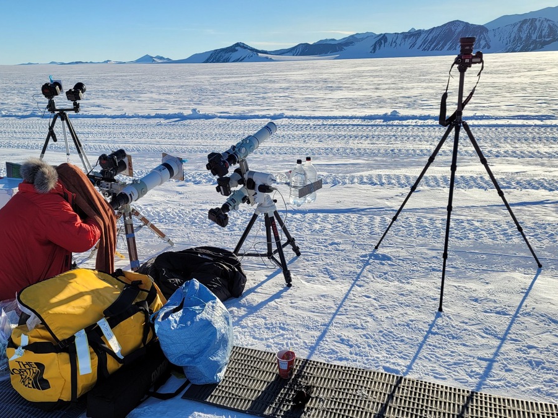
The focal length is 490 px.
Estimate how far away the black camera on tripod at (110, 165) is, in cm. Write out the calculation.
Opposite edges: (98, 163), (127, 163)
Actual span ≈ 28.0 cm
Apparent span = 127 - 98 = 29 px
Distance = focal length × actual span / apparent span = 490 × 28.0 / 29 = 473.1 cm
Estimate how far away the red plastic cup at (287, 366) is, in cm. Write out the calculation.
Opposite edges: (286, 349), (286, 378)
Actual span ≈ 19.5 cm
Apparent span = 378 - 349 = 29 px
Distance = focal length × actual span / apparent span = 490 × 19.5 / 29 = 329.5 cm
